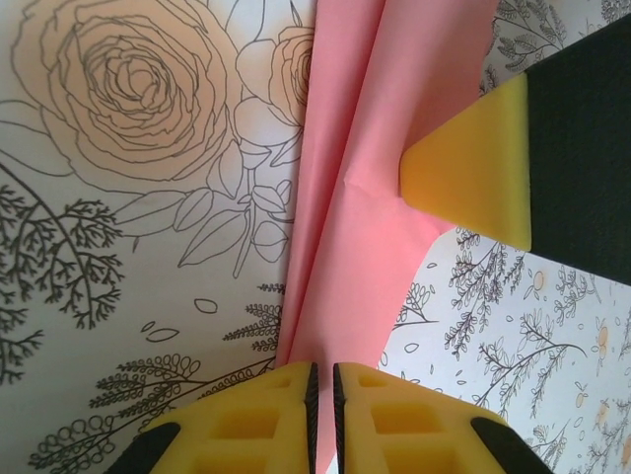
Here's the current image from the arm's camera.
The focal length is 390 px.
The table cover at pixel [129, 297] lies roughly 4.9 cm from the fingertips.
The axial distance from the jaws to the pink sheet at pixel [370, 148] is 3.1 cm.
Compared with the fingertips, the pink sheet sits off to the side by 1.1 cm to the right.
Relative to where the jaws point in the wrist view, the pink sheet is 4.9 cm up.
